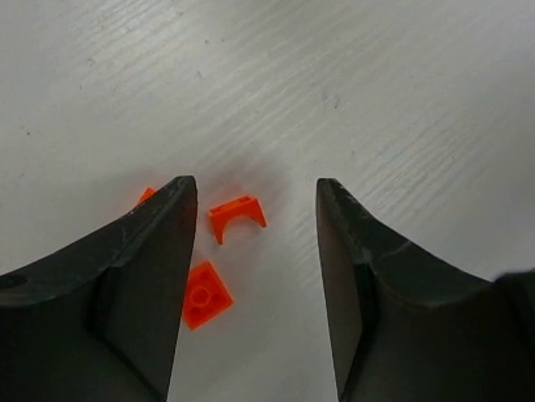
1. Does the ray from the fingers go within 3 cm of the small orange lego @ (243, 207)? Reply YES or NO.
YES
